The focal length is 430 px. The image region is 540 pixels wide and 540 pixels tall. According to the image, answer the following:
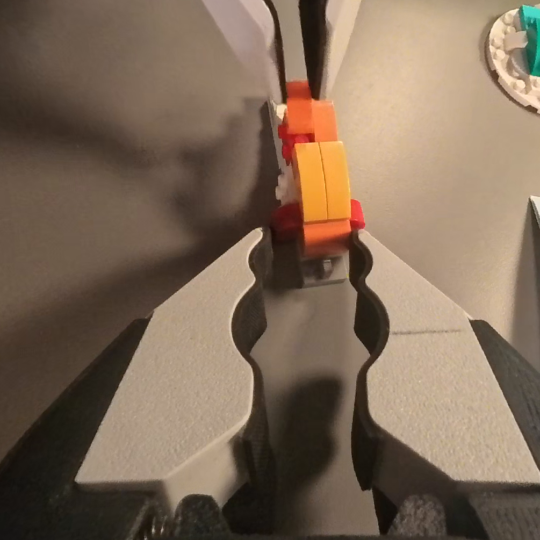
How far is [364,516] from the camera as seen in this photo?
0.433ft

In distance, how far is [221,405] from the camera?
0.252ft

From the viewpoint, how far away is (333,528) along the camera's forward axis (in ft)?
0.428

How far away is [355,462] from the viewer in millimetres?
125

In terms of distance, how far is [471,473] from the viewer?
0.201 ft

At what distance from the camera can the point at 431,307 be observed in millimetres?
95

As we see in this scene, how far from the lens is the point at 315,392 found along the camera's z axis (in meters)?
0.143

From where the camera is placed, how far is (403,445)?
66 mm

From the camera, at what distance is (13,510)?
6.4 centimetres
